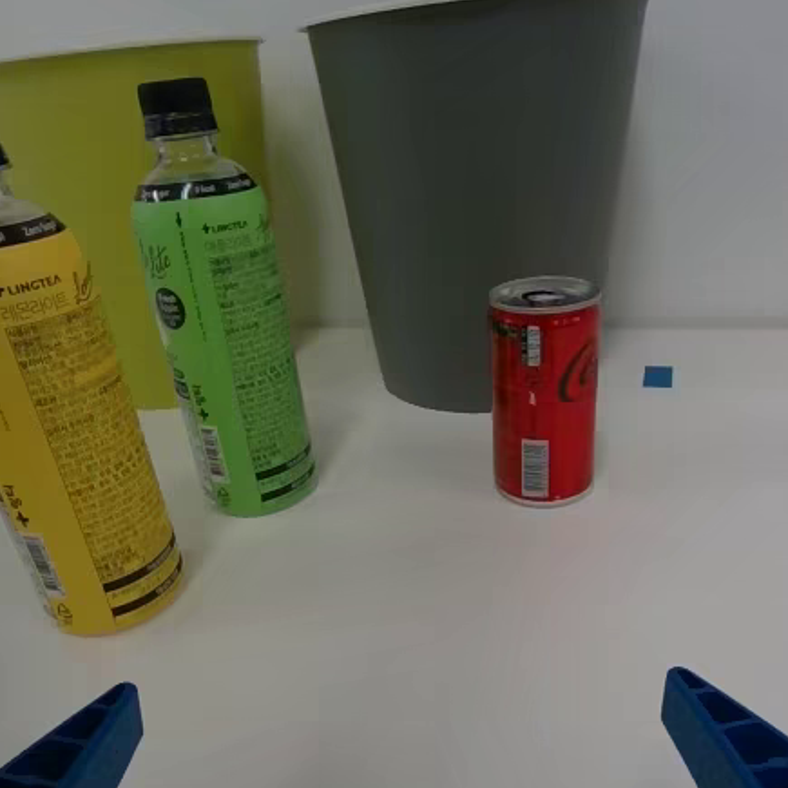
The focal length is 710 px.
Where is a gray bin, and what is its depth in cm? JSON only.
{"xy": [451, 153], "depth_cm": 37.9}
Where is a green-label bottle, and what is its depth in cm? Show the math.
Position in the image: (207, 249)
Opposite edges: (175, 79), (255, 514)
Apparent size = √((255 - 175)² + (514 - 79)²) = 442 px
Real size ≈ 20.4 cm
Distance = focal length · real size / apparent size = 710 · 20.4 / 442 = 32.8 cm
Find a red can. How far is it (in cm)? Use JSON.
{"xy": [546, 346], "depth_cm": 31.8}
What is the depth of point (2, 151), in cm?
23.9
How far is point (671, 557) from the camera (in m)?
0.319
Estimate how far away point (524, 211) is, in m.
0.395
